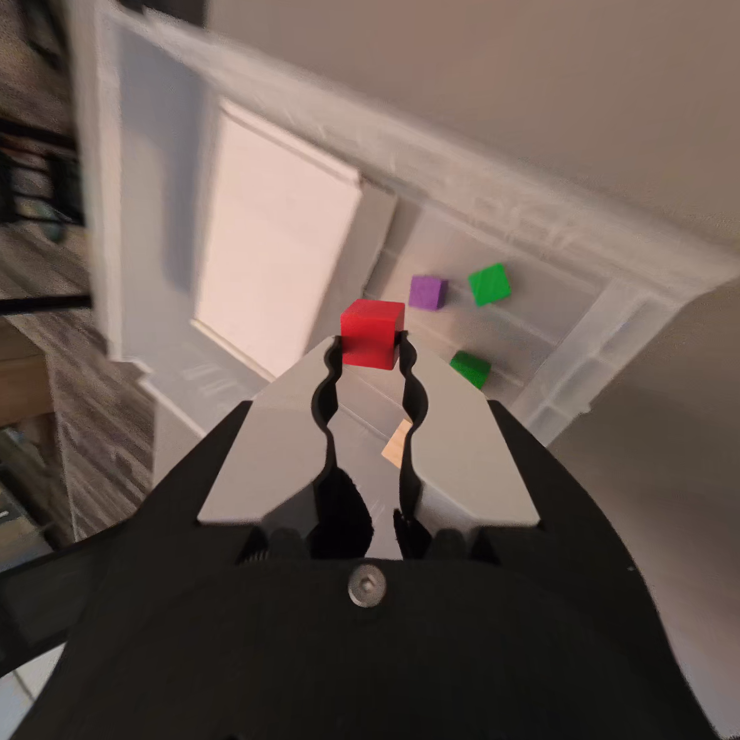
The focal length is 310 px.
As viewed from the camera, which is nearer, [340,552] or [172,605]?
[172,605]

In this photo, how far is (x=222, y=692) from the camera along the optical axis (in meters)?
0.04

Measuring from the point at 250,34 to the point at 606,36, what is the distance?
22.9cm

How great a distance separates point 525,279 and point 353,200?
115 mm

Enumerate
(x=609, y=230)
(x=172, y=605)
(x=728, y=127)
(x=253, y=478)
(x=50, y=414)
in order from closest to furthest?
(x=172, y=605), (x=253, y=478), (x=609, y=230), (x=728, y=127), (x=50, y=414)

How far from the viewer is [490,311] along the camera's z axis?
208mm

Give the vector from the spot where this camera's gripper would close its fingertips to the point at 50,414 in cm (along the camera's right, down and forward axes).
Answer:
(-278.2, 39.9, 255.0)

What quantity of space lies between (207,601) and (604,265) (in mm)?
212

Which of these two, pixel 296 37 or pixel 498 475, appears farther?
pixel 296 37

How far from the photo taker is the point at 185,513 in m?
0.06

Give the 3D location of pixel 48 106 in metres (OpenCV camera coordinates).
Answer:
(-1.585, -1.296, 1.530)

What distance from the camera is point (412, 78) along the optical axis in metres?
0.19

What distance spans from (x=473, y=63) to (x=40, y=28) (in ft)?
7.60

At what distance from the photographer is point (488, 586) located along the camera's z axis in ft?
0.16

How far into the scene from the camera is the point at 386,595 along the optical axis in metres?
0.05

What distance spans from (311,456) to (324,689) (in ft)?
0.14

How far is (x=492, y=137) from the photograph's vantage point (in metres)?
0.18

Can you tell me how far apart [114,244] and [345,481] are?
8.62 inches

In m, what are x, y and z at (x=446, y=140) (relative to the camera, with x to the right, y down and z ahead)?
(0.047, -0.139, 0.189)

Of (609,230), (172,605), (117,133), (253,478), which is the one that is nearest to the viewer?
(172,605)

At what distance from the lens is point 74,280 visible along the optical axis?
1.91 m

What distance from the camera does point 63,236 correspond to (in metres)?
1.80

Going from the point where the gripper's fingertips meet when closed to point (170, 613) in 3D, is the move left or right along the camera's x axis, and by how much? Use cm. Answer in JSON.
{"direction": "left", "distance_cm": 3.0}

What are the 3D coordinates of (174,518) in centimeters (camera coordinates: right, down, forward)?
(-3.9, 3.0, 6.2)

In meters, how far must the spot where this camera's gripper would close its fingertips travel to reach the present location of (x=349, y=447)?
0.17

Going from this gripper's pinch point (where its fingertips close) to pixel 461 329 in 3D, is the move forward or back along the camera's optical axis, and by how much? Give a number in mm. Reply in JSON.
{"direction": "forward", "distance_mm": 69}

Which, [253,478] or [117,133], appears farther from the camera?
[117,133]
